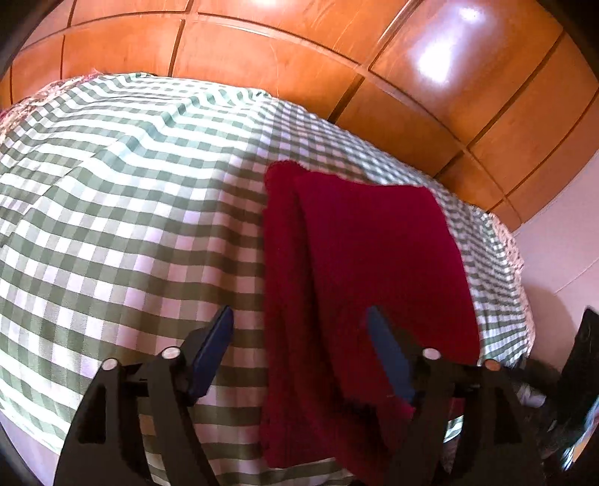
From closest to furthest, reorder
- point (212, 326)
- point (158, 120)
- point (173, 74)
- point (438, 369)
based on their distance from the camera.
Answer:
point (438, 369), point (212, 326), point (158, 120), point (173, 74)

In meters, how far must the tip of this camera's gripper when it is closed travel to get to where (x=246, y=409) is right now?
0.085

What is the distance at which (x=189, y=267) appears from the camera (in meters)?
0.169

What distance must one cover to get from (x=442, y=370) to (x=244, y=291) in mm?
153

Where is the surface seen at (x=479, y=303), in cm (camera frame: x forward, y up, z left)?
(34.1, -10.0, -35.0)

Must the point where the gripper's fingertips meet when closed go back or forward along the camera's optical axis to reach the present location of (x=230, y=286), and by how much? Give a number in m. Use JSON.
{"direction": "forward", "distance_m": 0.047}

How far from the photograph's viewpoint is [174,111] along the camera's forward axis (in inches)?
8.97

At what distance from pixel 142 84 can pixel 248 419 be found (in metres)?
0.523

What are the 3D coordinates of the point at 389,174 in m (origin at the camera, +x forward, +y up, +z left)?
(0.395, 0.146, -0.171)

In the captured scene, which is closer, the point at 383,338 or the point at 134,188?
the point at 383,338

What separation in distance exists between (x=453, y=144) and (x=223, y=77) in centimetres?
63.2

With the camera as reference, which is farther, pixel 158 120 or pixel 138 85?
pixel 138 85

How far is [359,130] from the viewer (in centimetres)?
50.2

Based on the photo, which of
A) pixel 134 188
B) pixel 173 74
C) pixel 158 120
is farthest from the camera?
pixel 173 74

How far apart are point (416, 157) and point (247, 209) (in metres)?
0.564

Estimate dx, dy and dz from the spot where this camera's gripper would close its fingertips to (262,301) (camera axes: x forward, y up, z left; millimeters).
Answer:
(53, -5, 29)

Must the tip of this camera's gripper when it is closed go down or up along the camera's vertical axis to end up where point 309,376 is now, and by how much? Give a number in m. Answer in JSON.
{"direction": "down", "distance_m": 0.053}

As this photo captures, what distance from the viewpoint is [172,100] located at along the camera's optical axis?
25.4cm

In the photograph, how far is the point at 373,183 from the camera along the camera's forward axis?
34.4 cm

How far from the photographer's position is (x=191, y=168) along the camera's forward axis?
0.217m

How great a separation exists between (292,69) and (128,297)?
495mm

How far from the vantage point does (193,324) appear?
0.487ft

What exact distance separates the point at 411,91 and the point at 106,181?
59.6 cm

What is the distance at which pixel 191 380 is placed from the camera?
63mm

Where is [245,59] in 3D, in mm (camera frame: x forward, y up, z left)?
(345, 401, 113)

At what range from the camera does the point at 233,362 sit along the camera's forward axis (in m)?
0.148

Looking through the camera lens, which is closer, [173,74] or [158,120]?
[158,120]
